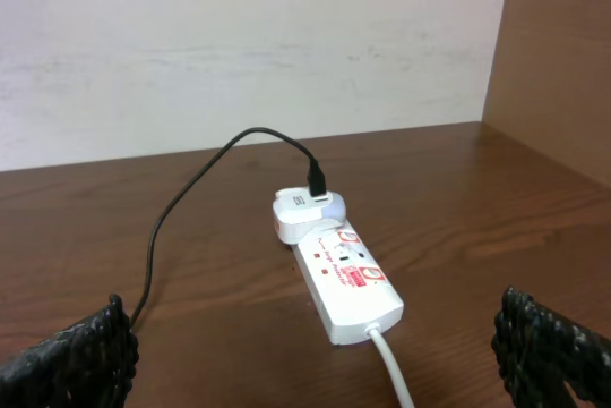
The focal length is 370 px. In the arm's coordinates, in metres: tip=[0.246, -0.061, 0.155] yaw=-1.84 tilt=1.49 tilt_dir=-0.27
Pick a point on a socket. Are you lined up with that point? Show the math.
Socket: pixel (346, 281)
Where the gripper would land if it went straight down: below the picture
Gap right in the picture ≈ 0.029 m
Gap up in the picture ≈ 0.168 m
Picture right, in the arm's axes = (cos(yaw), sin(yaw)) = (cos(-1.84), sin(-1.84)) = (-0.266, -0.964)
Picture up, in the arm's axes = (-sin(yaw), cos(yaw)) = (0.964, -0.266)
Move = gap right × picture right + gap up × picture up = 0.029 × (-0.266, -0.964) + 0.168 × (0.964, -0.266) = (0.154, -0.073) m
New position = tip + move = (0.246, -0.061) + (0.154, -0.073) = (0.400, -0.134) m
Distance to move = √(0.154² + (-0.073)²) = 0.170 m
Lined up (within 0.02 m)? 0.170 ≥ 0.02, so no
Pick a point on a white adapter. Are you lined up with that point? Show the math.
White adapter: pixel (301, 212)
Where the gripper would land if it went straight down: below the picture
Gap right in the picture ≈ -0.009 m
Gap up in the picture ≈ 0.227 m
Picture right, in the arm's axes = (cos(yaw), sin(yaw)) = (cos(-1.84), sin(-1.84)) = (-0.266, -0.964)
Picture up, in the arm's axes = (-sin(yaw), cos(yaw)) = (0.964, -0.266)
Move = gap right × picture right + gap up × picture up = -0.009 × (-0.266, -0.964) + 0.227 × (0.964, -0.266) = (0.221, -0.052) m
New position = tip + move = (0.246, -0.061) + (0.221, -0.052) = (0.467, -0.113) m
Distance to move = √(0.221² + (-0.052)²) = 0.227 m
Lined up (within 0.02 m)? 0.227 ≥ 0.02, so no
